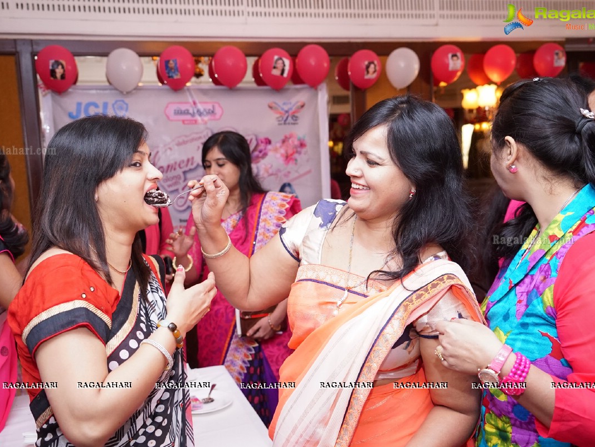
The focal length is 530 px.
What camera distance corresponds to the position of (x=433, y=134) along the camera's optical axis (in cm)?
138

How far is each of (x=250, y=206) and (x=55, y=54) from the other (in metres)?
1.40

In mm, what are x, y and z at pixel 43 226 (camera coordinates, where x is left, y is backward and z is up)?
(605, -1268, -8)

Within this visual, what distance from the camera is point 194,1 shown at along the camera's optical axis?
3334 millimetres

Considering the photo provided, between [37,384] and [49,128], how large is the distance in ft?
7.91

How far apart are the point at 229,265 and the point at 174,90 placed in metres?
2.15

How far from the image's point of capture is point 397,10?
3.69 meters

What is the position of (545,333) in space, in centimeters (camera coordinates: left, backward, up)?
(-61, -129, -27)

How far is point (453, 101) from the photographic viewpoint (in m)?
4.06

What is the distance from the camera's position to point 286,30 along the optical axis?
11.6 feet

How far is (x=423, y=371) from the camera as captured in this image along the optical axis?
1.40m

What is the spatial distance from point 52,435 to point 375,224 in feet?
3.12

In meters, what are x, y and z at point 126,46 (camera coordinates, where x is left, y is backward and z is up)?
(1.07, -3.32, 1.10)

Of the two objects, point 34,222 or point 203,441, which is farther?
point 203,441

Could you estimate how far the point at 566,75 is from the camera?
399 cm

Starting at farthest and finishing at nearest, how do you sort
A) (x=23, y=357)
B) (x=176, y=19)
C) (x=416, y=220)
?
(x=176, y=19)
(x=416, y=220)
(x=23, y=357)

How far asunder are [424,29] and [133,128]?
9.66ft

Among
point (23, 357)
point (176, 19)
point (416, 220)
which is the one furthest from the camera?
point (176, 19)

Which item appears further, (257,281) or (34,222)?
(257,281)

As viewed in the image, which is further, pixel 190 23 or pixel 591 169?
pixel 190 23

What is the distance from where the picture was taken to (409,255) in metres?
1.40

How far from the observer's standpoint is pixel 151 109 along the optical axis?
3.41m

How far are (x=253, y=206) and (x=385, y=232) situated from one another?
1.55m
